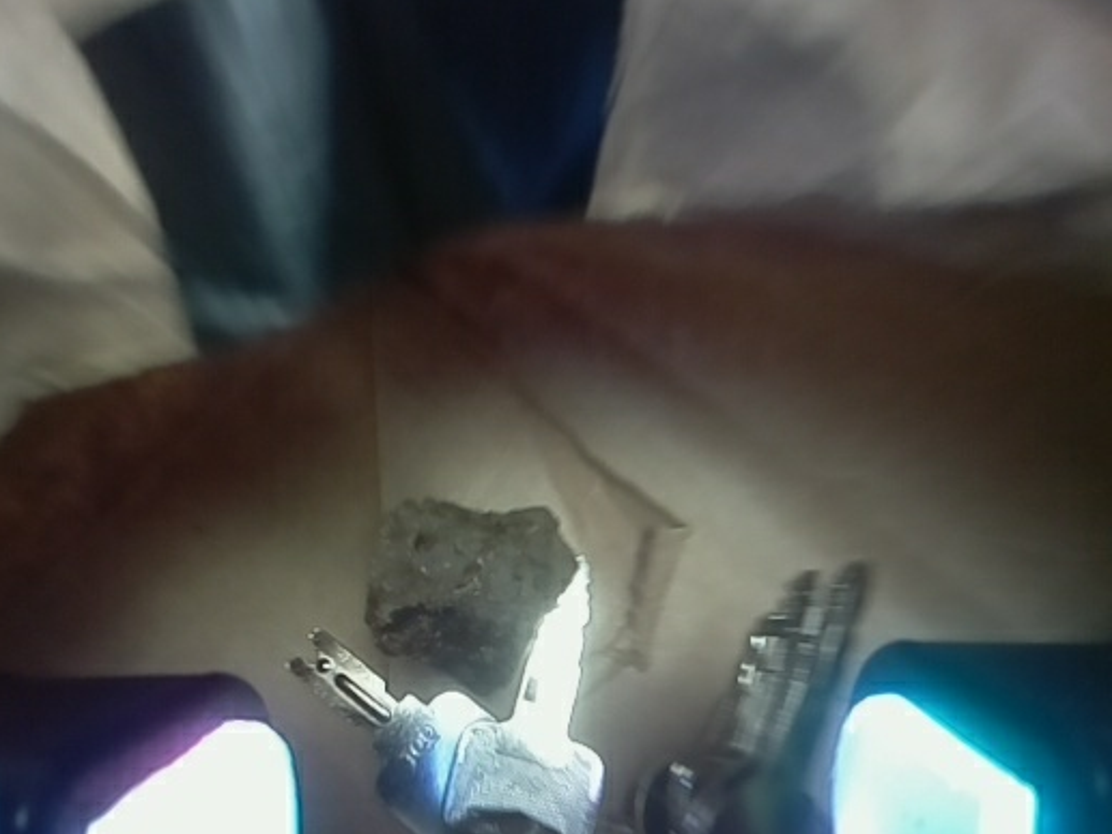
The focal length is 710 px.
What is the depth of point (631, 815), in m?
0.122
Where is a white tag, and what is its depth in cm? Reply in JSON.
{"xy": [497, 770], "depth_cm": 12.2}
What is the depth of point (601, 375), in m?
0.138
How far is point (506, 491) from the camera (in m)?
0.135
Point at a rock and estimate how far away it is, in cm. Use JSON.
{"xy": [465, 581], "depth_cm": 10.9}
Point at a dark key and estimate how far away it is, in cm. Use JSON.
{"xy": [777, 684], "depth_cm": 12.8}
